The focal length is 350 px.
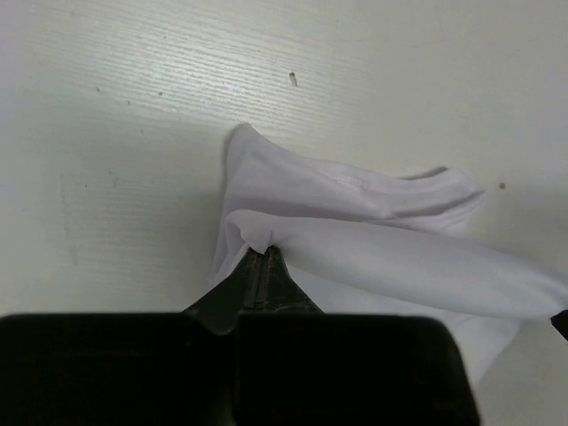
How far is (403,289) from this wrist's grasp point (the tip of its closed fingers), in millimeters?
79

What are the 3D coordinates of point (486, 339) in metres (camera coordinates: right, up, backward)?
(0.205, -0.120, -0.337)

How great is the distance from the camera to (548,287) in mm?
193

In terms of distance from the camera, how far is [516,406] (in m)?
0.38

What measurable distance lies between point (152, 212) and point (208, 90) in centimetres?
9.1

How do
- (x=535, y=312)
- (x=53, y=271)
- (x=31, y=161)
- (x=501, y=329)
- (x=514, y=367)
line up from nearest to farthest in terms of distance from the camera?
(x=535, y=312) < (x=31, y=161) < (x=53, y=271) < (x=501, y=329) < (x=514, y=367)

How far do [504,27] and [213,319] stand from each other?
12.19 inches

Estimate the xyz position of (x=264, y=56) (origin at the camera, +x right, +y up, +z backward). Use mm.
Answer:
(-9, 106, -231)

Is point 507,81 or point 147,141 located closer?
point 147,141

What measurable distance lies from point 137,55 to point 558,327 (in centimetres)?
29.8

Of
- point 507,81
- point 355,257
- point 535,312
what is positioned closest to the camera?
point 355,257

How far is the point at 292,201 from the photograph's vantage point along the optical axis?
0.26m

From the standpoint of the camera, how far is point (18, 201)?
224 millimetres

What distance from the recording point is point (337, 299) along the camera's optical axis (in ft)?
0.88

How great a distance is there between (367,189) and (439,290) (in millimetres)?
106

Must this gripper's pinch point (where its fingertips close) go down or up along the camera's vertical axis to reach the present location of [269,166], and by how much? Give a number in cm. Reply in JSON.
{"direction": "up", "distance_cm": 5.2}

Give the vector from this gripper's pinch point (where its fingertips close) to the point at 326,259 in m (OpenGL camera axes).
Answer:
(0.028, -0.003, -0.011)

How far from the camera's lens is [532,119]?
0.29 meters

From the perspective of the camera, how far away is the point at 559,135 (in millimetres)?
296

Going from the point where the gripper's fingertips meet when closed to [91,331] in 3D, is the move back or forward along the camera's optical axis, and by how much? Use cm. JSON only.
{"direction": "back", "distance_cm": 11.6}

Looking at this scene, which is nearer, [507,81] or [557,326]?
[557,326]

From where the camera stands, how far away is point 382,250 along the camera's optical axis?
17.0cm

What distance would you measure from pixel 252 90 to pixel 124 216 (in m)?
0.12

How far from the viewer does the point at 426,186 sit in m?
0.28

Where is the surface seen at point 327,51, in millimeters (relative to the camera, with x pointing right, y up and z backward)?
(34, 114, -238)

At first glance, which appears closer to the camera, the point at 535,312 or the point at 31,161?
the point at 535,312

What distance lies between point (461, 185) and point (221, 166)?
0.20 m
